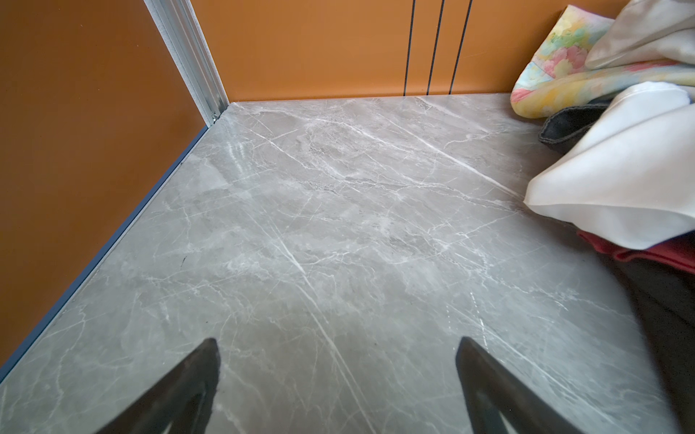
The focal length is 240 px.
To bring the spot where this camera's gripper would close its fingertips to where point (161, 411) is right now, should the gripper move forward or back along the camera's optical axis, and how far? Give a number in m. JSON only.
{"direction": "back", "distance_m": 0.032}

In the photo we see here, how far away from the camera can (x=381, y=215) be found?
230mm

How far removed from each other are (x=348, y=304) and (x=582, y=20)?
0.406 metres

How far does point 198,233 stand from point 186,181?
89mm

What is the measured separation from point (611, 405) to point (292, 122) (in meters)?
0.384

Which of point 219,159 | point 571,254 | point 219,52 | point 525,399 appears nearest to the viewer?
point 525,399

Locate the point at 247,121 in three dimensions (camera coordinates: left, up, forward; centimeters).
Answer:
(14.2, 13.1, 37.0)

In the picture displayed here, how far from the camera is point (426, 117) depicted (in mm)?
331

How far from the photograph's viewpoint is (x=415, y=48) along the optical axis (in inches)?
14.42

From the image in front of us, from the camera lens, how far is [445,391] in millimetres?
142

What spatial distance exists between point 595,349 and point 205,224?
1.029 feet

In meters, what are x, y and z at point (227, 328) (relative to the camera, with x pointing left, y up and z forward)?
(0.082, -0.078, 0.176)

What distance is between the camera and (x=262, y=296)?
18.9 cm

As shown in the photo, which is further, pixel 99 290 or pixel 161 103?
pixel 161 103

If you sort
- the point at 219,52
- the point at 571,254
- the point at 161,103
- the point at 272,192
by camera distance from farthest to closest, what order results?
the point at 219,52
the point at 161,103
the point at 272,192
the point at 571,254

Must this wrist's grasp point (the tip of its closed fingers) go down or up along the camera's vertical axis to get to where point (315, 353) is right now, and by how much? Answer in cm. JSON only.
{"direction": "down", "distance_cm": 3.5}

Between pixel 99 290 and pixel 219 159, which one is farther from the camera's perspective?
pixel 219 159

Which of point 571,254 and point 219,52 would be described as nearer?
point 571,254

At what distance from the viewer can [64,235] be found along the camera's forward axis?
9.84 inches

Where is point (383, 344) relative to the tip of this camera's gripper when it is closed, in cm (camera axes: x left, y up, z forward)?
(-2.9, -3.0, 6.6)

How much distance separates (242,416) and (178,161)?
0.367m

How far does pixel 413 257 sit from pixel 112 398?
8.78 inches

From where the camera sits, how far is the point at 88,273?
0.269 metres

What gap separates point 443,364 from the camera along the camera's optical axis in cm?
15.0

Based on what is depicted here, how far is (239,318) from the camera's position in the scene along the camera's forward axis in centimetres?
18.0

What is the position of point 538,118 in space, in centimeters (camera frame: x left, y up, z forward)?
(-24.7, 11.1, 30.3)

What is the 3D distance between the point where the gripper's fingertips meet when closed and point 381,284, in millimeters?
98
